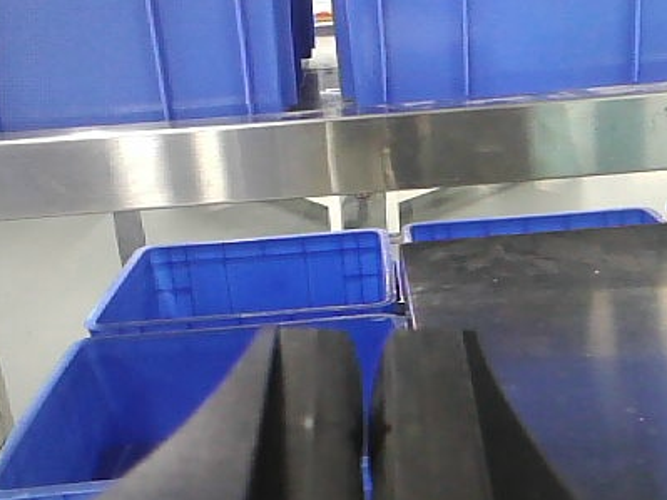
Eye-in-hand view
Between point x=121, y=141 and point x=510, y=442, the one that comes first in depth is point x=510, y=442.
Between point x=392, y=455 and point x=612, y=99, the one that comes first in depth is point x=392, y=455.
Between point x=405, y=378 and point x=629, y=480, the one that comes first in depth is point x=405, y=378.
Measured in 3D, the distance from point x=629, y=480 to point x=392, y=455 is 30.5 cm.
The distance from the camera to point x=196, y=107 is 65.0 cm.
